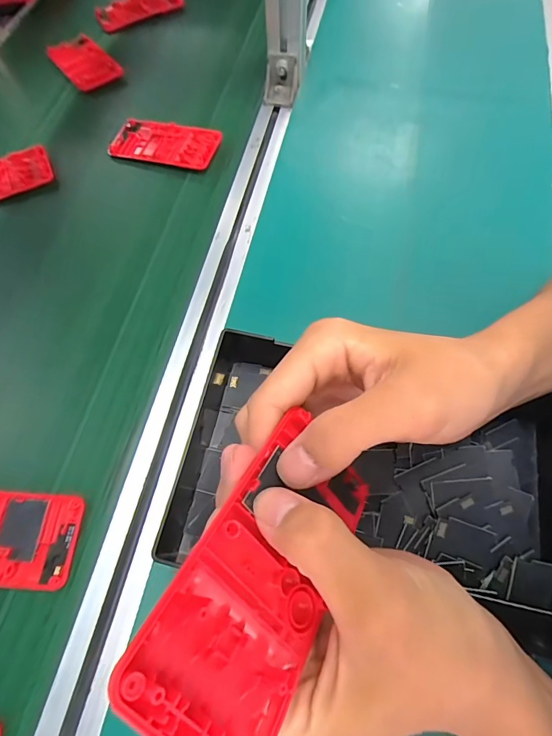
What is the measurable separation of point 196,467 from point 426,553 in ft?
0.548

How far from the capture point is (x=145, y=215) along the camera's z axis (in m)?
0.507

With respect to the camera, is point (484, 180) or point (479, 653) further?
point (484, 180)

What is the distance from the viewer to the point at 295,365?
0.183 m

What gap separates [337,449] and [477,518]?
167mm

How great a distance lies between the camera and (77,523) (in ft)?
0.973

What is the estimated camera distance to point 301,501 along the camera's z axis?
15.0 cm

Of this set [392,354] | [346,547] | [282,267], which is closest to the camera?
[346,547]

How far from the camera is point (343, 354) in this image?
183mm

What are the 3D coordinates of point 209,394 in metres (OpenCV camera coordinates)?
(-0.054, 0.021, 0.327)

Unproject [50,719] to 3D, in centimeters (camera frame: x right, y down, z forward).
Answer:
(-13.9, 21.7, 24.8)

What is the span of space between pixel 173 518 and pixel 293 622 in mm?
161

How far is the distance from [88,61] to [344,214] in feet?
1.365

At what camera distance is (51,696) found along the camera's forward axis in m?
0.254

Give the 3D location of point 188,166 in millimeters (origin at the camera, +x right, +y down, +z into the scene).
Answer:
(-97, -223, 446)

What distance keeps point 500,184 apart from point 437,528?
57.5 centimetres

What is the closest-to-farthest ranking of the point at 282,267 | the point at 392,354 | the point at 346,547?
the point at 346,547 → the point at 392,354 → the point at 282,267

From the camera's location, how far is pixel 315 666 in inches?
6.01

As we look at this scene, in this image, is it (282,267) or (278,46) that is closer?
(278,46)

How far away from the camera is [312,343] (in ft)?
0.618

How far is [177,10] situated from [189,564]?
74.9 centimetres

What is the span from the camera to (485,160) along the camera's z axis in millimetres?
579

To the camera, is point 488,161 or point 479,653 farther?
point 488,161
